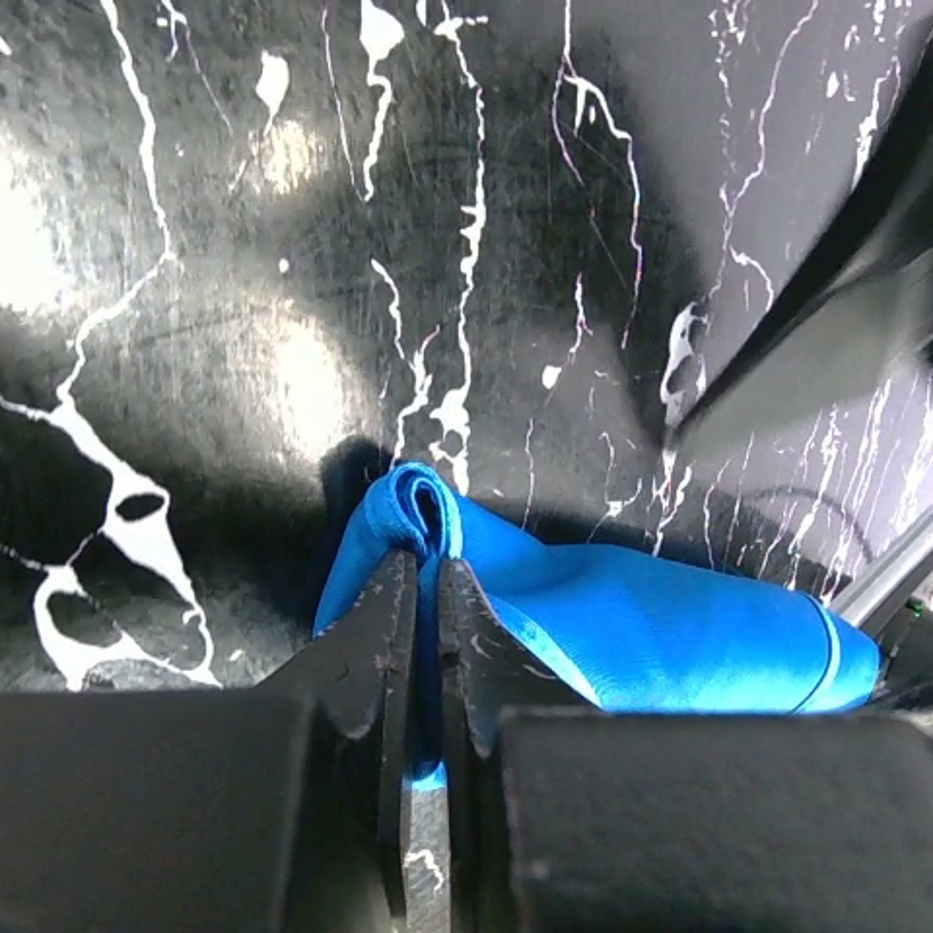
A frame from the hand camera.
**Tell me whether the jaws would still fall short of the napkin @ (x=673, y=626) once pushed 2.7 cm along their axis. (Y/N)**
N.

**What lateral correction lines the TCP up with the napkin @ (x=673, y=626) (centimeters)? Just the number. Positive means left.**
-6

